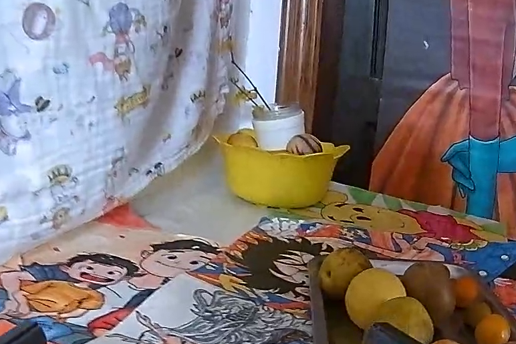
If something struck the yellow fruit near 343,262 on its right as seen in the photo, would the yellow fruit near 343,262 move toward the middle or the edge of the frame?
The middle.
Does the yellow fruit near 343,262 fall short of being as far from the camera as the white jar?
Yes.
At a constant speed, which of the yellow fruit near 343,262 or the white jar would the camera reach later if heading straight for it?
The white jar.
